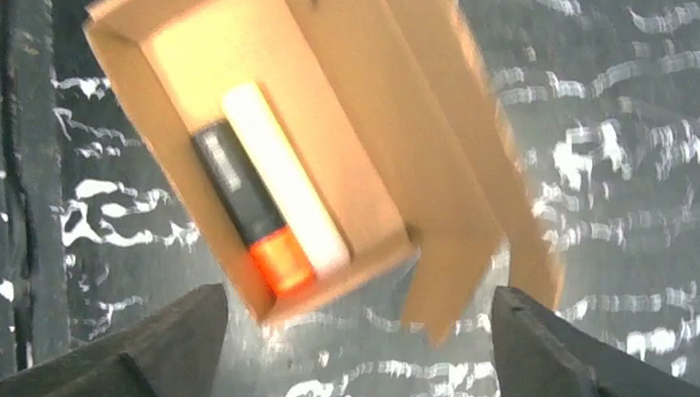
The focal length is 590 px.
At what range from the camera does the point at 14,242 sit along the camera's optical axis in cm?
38.7

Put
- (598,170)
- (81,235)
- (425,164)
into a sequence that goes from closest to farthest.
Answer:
(425,164) → (598,170) → (81,235)

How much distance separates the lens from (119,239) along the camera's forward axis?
376mm

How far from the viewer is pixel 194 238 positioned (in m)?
0.370

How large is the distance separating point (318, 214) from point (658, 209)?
0.666 ft

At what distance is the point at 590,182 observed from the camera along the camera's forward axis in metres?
0.344

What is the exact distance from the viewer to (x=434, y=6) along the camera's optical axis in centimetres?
18.4

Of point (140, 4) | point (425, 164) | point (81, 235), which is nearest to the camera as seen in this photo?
point (425, 164)

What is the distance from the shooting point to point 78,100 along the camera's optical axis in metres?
0.381

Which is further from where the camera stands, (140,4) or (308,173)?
(308,173)

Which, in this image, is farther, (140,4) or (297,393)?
(297,393)

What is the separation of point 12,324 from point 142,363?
0.346m

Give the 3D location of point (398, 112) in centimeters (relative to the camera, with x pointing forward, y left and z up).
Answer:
(26.5, -2.2, 3.8)

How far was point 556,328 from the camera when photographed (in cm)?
10.6

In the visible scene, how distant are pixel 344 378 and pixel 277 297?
6.8cm

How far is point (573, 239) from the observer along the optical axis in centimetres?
34.4

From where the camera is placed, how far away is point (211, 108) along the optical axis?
1.181ft

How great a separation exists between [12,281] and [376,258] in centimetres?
24.1

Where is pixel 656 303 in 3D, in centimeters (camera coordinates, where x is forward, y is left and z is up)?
(33.8, -18.5, -6.3)

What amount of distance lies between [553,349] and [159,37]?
1.063 feet

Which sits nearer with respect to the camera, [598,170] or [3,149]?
[598,170]

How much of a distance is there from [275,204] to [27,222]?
168mm

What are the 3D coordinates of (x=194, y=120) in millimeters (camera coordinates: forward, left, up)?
(361, 93, 46)
